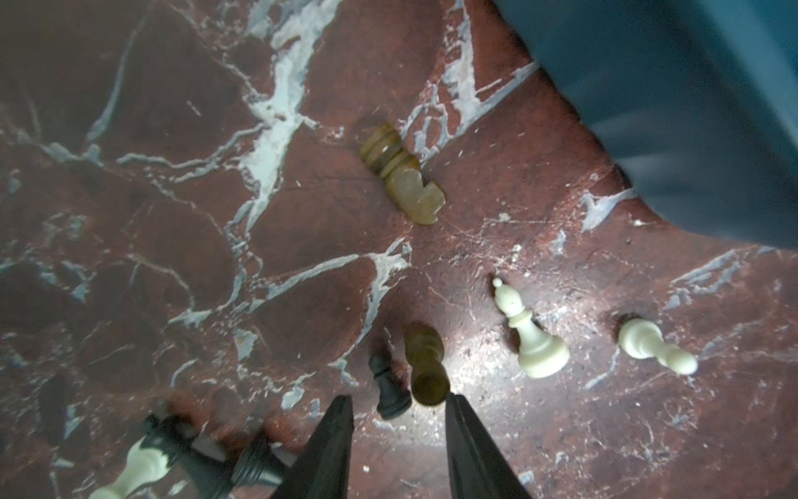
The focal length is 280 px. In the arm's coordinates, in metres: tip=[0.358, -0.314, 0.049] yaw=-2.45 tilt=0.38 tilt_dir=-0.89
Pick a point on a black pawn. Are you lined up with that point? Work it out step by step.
Black pawn: pixel (395, 396)
Going straight down, the gripper lands at: (398, 360)
Error right in the picture ≈ -0.002 m
Error up in the picture ≈ -0.010 m
Picture right, in the arm's axes = (cos(yaw), sin(yaw)) = (cos(-2.45), sin(-2.45)) = (-0.770, -0.638)
Picture up, in the arm's axes = (-sin(yaw), cos(yaw)) = (0.638, -0.770)
Move = error right × picture right + error up × picture up = -0.002 × (-0.770, -0.638) + (-0.010) × (0.638, -0.770) = (-0.005, 0.009) m
Target = tip + move = (0.358, -0.314) + (-0.005, 0.009) = (0.353, -0.305) m
Distance to move = √((-0.005)² + 0.009²) = 0.010 m
Lined up (within 0.02 m)? 0.010 < 0.02, so yes
